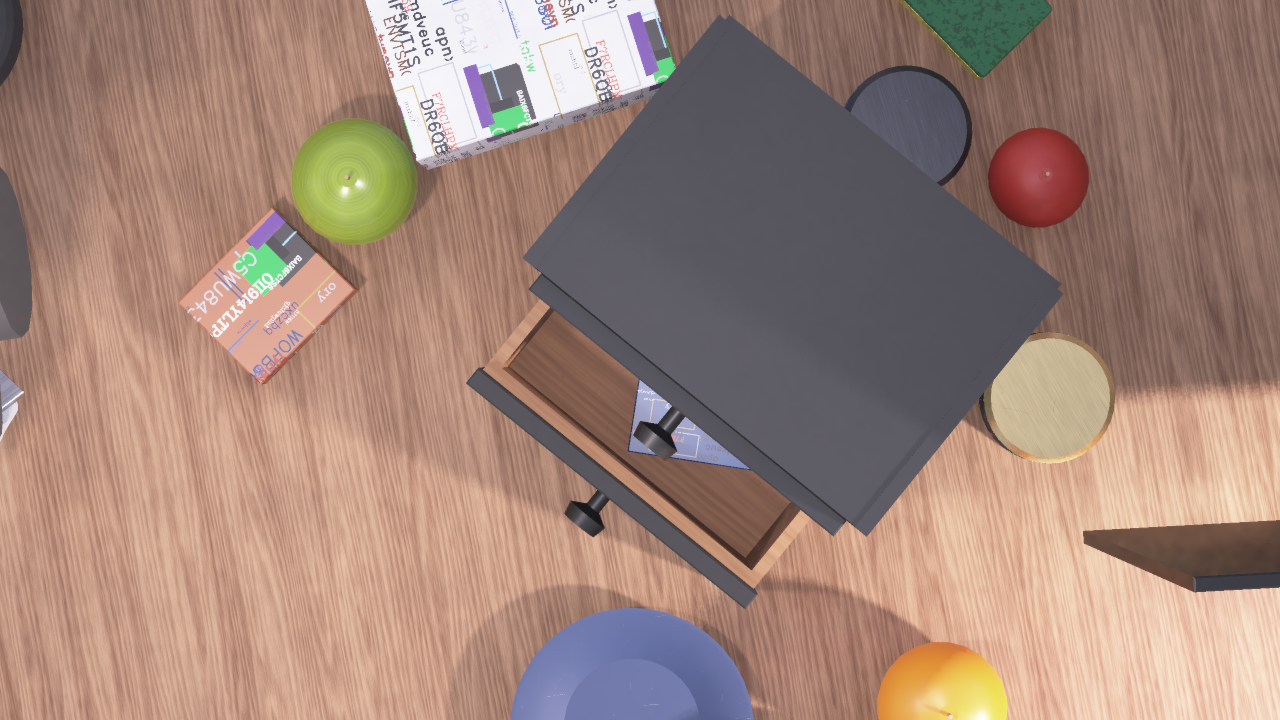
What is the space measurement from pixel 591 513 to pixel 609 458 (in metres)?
0.048

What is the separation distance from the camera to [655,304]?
1.504 metres

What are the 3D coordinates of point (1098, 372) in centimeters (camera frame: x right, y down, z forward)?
(29.6, 0.8, 175.7)

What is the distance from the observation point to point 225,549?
179.3cm

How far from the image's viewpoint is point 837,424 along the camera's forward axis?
150.4 cm

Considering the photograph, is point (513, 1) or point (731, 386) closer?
point (731, 386)

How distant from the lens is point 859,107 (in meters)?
1.757

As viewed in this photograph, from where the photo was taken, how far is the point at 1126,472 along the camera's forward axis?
179.3cm

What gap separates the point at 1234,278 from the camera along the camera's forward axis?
1792 millimetres

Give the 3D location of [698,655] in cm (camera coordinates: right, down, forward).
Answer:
(3.8, 19.3, 178.0)

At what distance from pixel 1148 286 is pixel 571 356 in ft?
1.255

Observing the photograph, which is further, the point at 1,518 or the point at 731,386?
the point at 1,518

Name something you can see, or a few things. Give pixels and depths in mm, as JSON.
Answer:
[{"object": "can", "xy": [1050, 399], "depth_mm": 1758}]

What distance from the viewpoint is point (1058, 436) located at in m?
1.758

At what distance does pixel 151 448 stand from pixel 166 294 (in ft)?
0.334

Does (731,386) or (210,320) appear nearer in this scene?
(731,386)

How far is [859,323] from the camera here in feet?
4.935

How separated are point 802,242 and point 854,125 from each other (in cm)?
7.1
